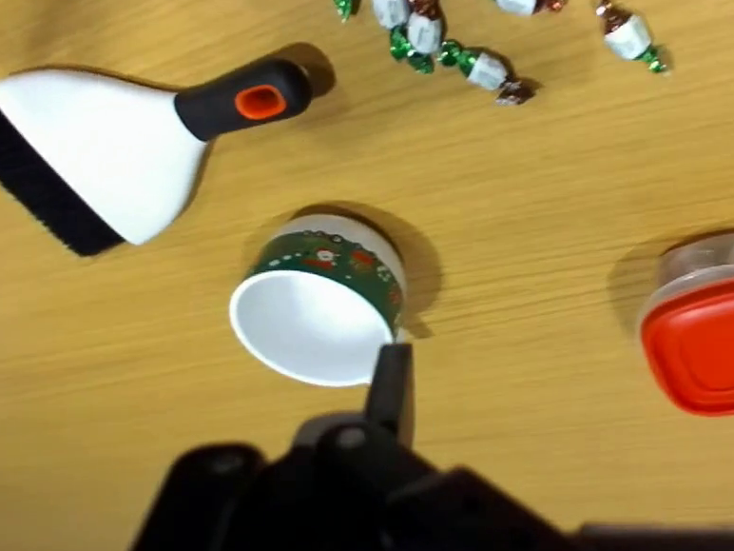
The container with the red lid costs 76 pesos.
Q1. What is the depth value of the brush at (106,143) in inches? Answer in JSON.
A1. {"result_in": 20.6}

Q2. depth from camera for the spot at pixel (365,122)
Measure in inches. Answer in JSON.
A2. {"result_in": 19.3}

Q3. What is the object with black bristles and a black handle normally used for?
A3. Sweeping up dust and crumbs

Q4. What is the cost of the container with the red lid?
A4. 76 pesos

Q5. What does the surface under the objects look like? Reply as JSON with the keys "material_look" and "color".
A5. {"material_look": "wood grain", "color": "light brown"}

Q6. What is the Euclidean distance between the brush at (106,143) and the spot at pixel (401,115) in inches? Answer in JSON.
A6. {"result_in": 8.2}

Q7. How far does the counter at (519,201) lie from the point of view of this shot in inches? Answer in JSON.
A7. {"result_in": 19.7}

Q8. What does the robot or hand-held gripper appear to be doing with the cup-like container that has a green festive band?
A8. Reaching to grasp it

